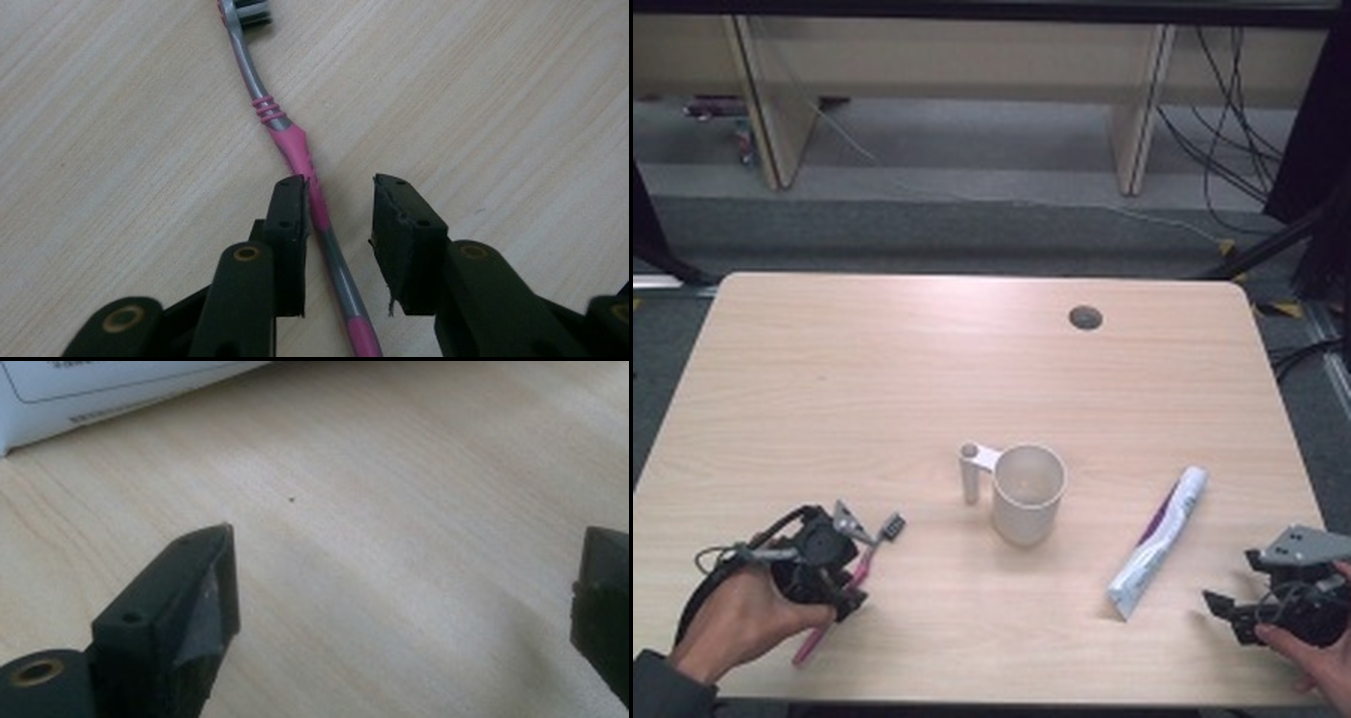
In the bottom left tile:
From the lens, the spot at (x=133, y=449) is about 14.7 centimeters away.
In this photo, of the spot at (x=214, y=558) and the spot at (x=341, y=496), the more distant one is the spot at (x=341, y=496).
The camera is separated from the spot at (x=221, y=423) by 14.8 centimeters.
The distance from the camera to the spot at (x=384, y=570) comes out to 12.8 centimeters.
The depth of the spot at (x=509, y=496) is 13.3 centimeters.
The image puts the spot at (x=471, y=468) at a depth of 13.7 centimeters.
